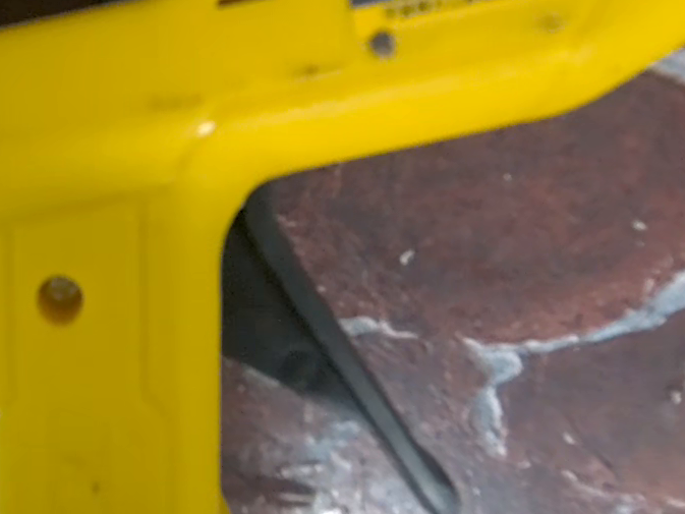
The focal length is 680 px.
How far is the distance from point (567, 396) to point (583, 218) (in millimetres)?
23

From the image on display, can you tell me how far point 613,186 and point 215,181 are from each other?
0.061 meters

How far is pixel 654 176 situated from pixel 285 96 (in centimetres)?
6.2

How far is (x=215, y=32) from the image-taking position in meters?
0.063

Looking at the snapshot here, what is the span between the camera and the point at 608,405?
11.4 centimetres

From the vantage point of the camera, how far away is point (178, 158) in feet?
0.208

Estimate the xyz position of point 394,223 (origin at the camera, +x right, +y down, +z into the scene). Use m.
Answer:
(0.006, -0.004, 0.099)

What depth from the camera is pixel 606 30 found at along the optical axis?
0.075 m

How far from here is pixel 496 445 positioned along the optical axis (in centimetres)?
11.0

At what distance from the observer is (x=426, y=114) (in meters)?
0.071

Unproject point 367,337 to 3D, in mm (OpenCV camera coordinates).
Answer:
(2, 10, 101)

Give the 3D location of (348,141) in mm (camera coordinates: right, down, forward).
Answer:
(0, -10, 70)

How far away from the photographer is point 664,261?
0.368 ft

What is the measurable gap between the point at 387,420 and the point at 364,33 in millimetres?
55

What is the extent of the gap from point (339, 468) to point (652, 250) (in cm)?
5.0

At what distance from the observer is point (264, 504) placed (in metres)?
0.101

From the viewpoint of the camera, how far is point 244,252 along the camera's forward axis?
0.302ft
